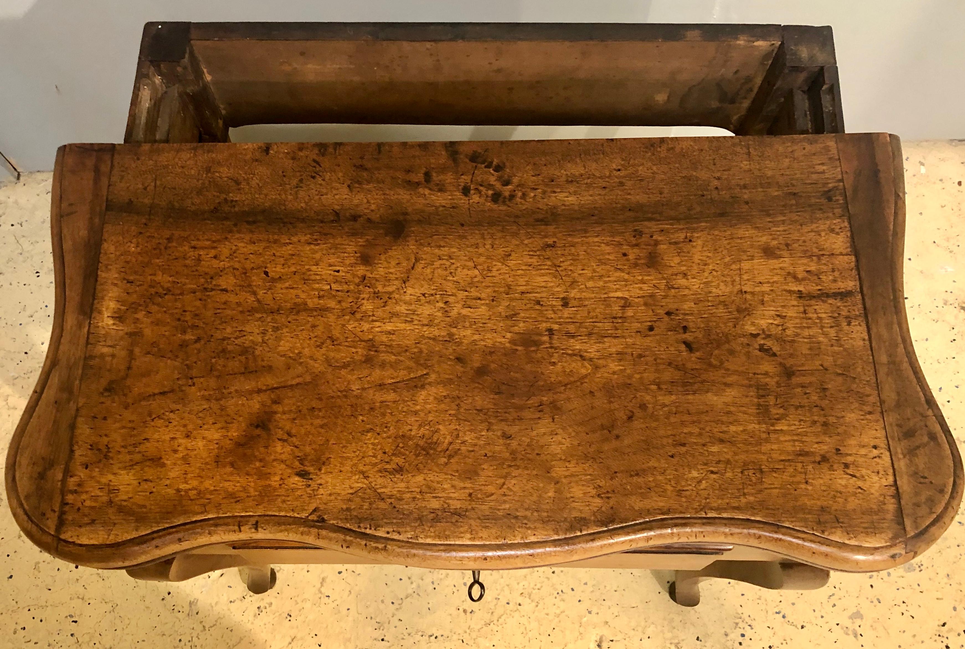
the table top at 486,350 maximum length: 70.0 centimetres
the table top at 486,350 depth value: 57.3 centimetres
